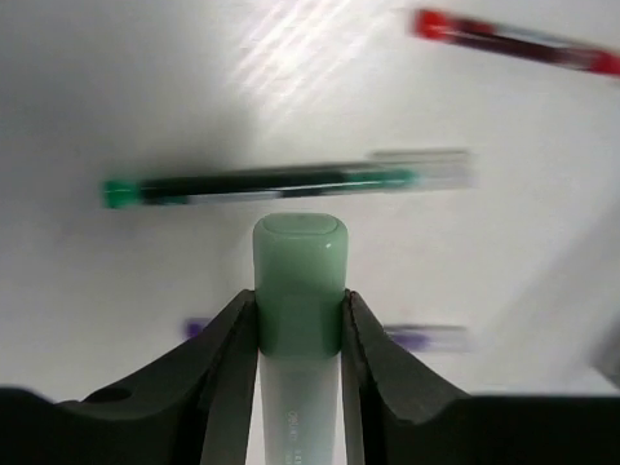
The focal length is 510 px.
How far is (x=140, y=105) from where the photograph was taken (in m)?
0.16

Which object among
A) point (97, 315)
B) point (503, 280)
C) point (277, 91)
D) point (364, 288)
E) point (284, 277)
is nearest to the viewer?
point (284, 277)

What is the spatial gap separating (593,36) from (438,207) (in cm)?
8.8

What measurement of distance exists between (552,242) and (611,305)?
71 mm

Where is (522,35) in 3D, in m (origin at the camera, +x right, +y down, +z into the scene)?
(0.079, -0.073, 0.187)

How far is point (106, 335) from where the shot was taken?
0.20 metres

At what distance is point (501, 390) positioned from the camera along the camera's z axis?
282 mm

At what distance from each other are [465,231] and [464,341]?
6.6 centimetres

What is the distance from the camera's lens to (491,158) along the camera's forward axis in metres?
0.21

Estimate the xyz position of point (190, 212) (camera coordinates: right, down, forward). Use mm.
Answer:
(-43, -7, 185)

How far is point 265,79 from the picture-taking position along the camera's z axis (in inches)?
6.70

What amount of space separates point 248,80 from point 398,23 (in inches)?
2.16

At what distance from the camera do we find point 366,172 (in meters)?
0.20

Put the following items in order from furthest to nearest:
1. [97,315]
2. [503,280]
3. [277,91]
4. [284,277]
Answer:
[503,280]
[97,315]
[277,91]
[284,277]

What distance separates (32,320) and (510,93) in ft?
0.66

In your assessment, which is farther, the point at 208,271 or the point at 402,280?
the point at 402,280

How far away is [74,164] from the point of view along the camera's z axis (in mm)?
167

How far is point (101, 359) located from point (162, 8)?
5.30 inches

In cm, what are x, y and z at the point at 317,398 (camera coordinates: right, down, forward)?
(0.2, 4.8, 14.5)

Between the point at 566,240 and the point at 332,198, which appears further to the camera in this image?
the point at 566,240

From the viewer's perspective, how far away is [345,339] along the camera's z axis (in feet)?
0.39

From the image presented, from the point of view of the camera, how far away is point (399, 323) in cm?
23.7
